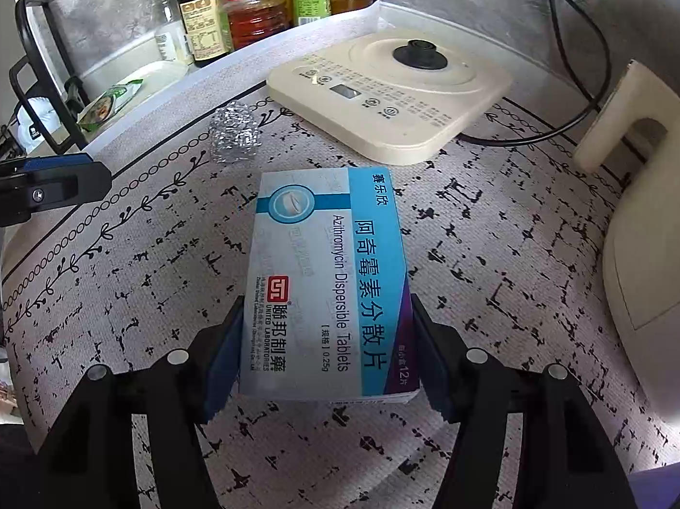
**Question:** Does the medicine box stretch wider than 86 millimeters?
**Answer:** No.

